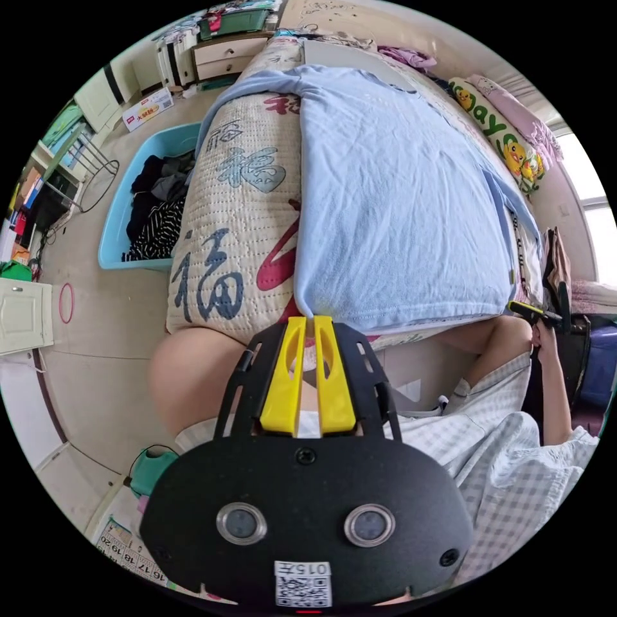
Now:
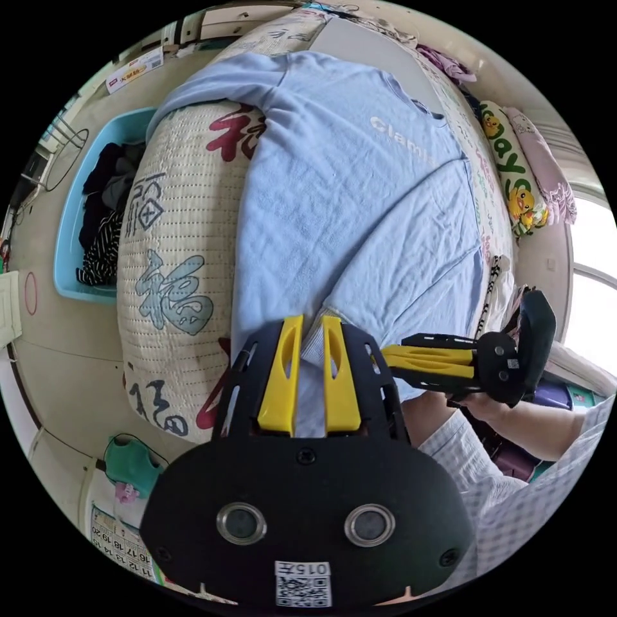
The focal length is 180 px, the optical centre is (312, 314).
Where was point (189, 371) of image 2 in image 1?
[256, 219]
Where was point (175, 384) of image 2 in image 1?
[238, 232]
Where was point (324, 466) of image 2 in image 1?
on the gripper
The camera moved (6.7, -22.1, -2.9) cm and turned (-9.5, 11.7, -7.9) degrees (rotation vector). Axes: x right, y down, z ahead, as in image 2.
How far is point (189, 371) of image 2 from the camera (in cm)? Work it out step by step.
In image 1: (256, 219)
Lens distortion: too large to triangulate
Estimated depth ≈ 18.3 cm
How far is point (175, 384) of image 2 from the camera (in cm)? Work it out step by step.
In image 1: (238, 232)
Lens distortion: too large to triangulate
Estimated depth ≈ 17.6 cm
